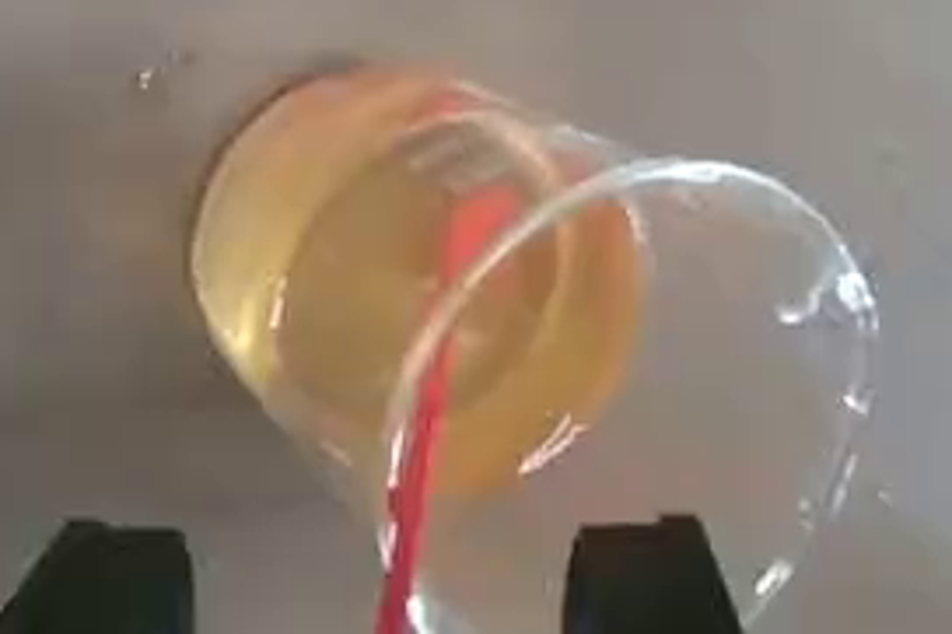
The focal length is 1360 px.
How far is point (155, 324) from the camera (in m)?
0.246
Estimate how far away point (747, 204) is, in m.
0.188
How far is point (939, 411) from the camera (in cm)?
34.5
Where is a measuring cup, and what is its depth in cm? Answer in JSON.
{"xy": [533, 362], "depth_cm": 25.3}
